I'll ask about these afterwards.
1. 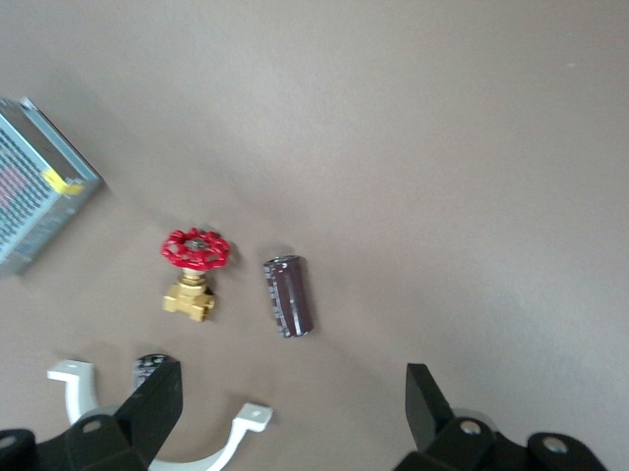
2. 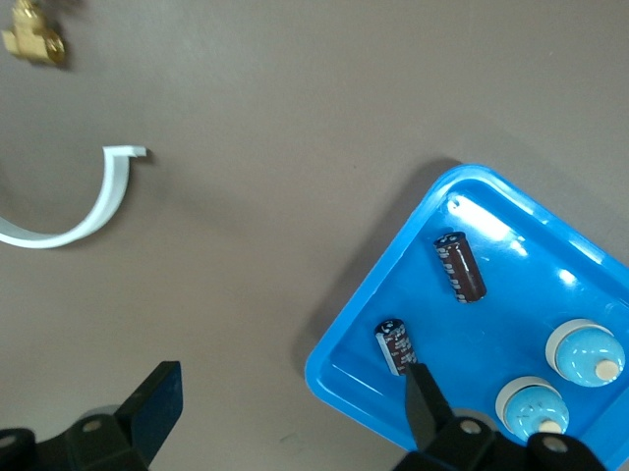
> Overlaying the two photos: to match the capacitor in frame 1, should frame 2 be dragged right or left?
left
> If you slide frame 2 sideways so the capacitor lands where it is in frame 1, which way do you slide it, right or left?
left
